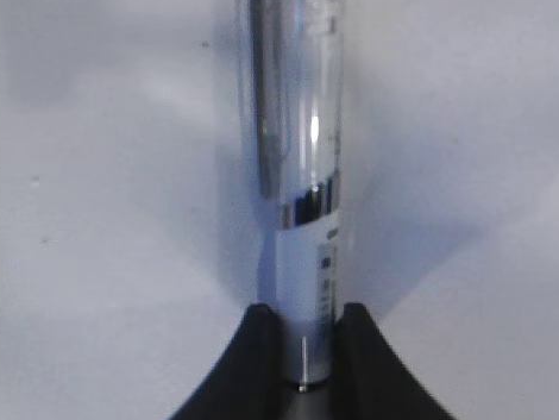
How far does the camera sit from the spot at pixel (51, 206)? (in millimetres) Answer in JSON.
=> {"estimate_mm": 117}
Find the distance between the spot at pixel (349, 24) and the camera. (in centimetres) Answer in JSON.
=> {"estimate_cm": 10}
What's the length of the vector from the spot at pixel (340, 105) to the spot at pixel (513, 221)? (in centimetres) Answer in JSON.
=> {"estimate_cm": 4}
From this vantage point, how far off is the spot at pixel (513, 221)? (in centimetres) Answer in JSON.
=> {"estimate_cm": 12}
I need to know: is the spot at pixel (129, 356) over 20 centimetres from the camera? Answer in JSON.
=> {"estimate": false}
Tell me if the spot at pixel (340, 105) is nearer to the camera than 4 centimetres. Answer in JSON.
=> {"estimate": false}
